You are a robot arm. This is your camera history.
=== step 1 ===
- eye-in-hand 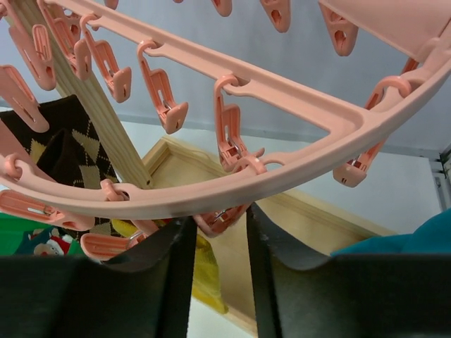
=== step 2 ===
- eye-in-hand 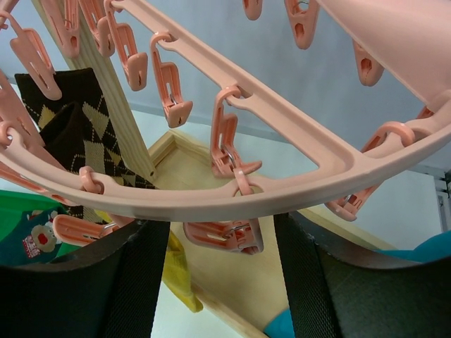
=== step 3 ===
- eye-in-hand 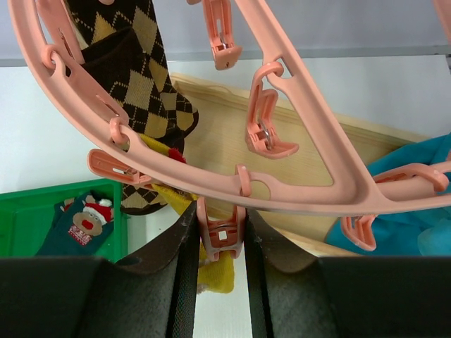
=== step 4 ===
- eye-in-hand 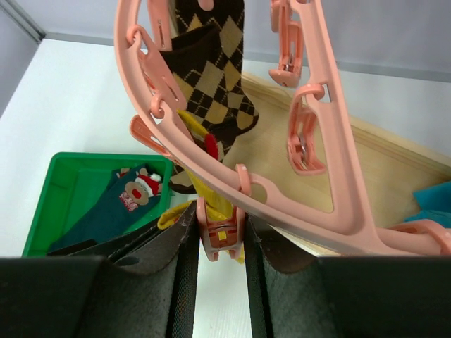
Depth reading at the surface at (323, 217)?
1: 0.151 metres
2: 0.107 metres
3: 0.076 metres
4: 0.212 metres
2
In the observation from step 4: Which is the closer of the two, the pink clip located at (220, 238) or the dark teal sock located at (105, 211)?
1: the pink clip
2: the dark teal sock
1
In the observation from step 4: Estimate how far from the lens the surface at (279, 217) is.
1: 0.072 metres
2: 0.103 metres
2
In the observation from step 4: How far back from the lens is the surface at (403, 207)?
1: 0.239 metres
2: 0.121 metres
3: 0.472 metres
3
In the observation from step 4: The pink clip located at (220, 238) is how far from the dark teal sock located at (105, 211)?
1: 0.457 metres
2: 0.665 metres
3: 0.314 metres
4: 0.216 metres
1
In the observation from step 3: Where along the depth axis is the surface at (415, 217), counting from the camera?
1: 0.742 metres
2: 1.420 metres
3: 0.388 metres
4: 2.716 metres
3
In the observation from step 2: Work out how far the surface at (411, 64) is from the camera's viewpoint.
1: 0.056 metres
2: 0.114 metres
2
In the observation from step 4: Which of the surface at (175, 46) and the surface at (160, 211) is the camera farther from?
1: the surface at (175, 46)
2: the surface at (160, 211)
2
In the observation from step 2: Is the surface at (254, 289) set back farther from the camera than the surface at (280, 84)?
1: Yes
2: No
2
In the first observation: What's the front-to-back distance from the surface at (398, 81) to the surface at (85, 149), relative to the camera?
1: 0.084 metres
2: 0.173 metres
2
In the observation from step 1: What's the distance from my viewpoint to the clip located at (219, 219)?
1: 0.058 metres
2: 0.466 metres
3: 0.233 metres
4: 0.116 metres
4
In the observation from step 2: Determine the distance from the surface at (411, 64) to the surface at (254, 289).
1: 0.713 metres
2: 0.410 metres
2
